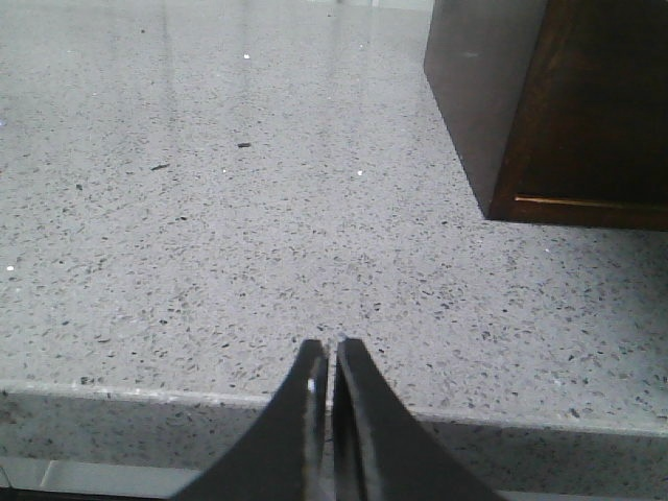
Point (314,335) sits 0.190 m from the camera.
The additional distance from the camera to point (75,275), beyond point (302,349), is 0.102 m.
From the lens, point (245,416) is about 0.165 m away.
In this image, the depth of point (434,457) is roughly 0.071 m.
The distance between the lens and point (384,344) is 0.188 m.
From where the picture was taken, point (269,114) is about 0.360 m away.
